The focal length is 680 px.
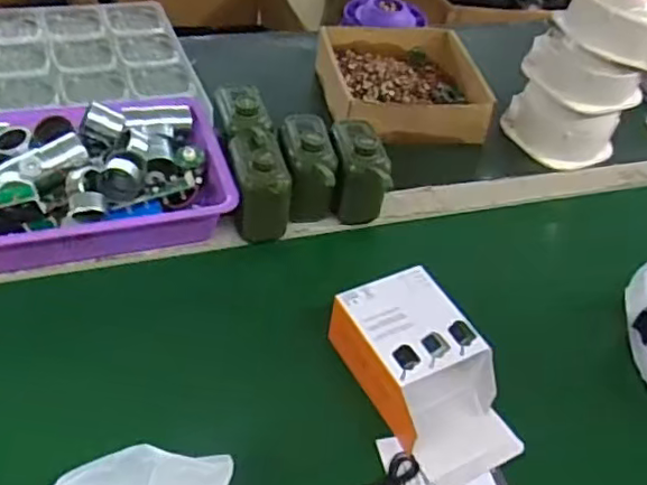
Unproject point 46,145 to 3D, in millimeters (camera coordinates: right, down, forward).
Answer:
(-272, -96, 667)

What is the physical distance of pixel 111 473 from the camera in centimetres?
47.2

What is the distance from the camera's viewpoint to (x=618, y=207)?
130.4 cm

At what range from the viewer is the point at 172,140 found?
734 millimetres

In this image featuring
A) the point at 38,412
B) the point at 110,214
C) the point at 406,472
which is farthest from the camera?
the point at 38,412

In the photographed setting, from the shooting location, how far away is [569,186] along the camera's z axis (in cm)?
89.0

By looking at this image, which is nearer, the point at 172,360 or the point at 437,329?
the point at 437,329

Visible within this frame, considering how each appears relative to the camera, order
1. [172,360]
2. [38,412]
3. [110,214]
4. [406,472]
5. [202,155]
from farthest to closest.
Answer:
[172,360] → [38,412] → [202,155] → [110,214] → [406,472]

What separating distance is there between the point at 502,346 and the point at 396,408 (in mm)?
351

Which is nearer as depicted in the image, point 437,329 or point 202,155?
point 437,329

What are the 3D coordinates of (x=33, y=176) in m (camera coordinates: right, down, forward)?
(-0.278, -0.063, 0.651)

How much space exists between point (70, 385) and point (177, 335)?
149 millimetres

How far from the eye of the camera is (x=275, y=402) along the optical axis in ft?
3.057

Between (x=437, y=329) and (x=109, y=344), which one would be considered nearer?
(x=437, y=329)

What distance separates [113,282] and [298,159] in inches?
12.93

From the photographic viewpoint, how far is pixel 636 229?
1.303m

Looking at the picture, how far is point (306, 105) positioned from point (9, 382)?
1.773 ft

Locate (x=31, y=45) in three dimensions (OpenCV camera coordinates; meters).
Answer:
(-0.397, -0.269, 0.925)

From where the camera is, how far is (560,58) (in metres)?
0.839

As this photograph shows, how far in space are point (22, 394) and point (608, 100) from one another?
2.634 feet

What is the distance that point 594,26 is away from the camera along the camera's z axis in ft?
2.642

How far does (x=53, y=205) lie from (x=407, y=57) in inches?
22.66

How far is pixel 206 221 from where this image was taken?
0.693m
